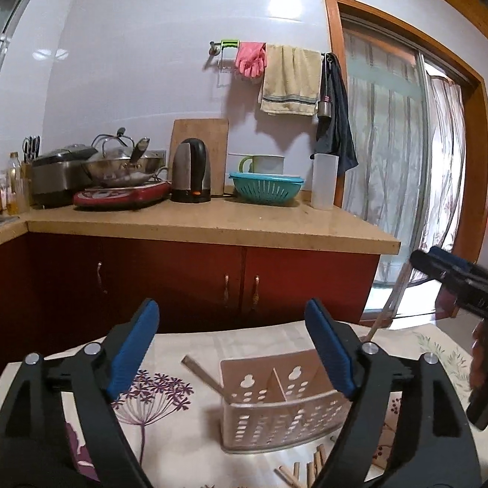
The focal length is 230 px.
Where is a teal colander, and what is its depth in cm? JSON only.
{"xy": [256, 187], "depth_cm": 78.8}
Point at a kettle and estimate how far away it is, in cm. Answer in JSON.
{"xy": [192, 158], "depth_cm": 73.9}
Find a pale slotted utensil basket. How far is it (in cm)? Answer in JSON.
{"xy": [288, 404], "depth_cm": 16.1}
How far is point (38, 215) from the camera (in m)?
0.59
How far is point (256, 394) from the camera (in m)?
0.23
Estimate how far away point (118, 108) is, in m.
0.93
